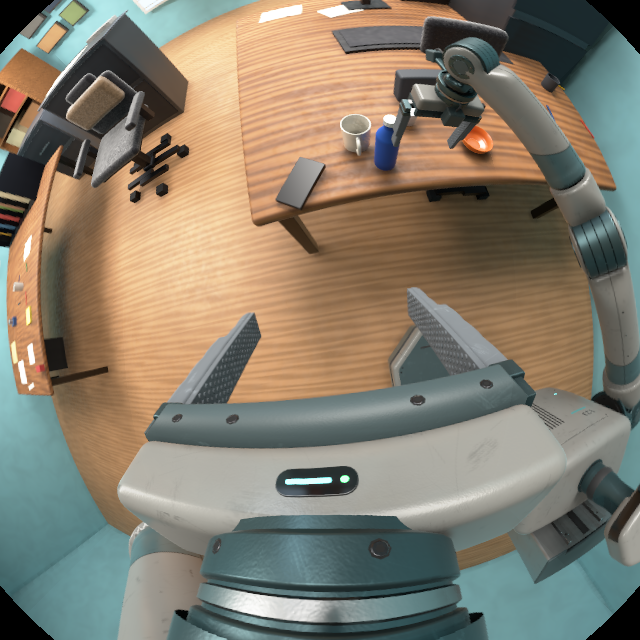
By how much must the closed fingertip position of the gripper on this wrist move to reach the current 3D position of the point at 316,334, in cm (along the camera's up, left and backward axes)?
(-9.0, 3.0, -125.5)

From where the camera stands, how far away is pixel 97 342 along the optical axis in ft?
5.974

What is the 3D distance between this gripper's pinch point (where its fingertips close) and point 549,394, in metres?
0.603

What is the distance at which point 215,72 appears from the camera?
152.0 cm

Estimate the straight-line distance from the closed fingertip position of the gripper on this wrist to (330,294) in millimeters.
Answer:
1242

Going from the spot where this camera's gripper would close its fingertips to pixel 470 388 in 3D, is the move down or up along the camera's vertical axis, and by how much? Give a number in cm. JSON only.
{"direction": "down", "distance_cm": 2.7}

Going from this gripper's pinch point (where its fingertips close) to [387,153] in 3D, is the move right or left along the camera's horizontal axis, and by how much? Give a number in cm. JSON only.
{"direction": "right", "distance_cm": 17.3}

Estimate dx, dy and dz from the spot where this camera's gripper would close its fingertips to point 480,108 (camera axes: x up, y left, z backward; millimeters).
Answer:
(360, -268, -49)

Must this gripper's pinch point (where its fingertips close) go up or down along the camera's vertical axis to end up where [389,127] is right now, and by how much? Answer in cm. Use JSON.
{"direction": "up", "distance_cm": 45.8}

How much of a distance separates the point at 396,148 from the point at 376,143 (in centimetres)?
5.5

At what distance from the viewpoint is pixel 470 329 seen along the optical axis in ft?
0.383

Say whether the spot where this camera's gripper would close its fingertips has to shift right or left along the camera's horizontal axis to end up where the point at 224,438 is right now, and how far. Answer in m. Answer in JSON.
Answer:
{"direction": "left", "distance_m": 0.038}

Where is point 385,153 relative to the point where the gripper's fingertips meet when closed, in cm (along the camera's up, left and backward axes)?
(44.6, -16.8, -35.2)

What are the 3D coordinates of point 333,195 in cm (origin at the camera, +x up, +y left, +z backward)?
(37.1, -4.0, -68.4)

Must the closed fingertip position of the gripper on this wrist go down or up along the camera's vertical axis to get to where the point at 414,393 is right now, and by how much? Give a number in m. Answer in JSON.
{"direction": "down", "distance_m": 0.028}

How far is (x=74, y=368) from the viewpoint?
1.950m

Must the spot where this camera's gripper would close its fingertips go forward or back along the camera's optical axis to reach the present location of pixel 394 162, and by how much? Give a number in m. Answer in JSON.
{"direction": "forward", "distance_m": 0.405}

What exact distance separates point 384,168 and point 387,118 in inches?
7.74

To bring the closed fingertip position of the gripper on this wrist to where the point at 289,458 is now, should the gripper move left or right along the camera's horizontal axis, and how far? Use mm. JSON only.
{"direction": "left", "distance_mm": 17}
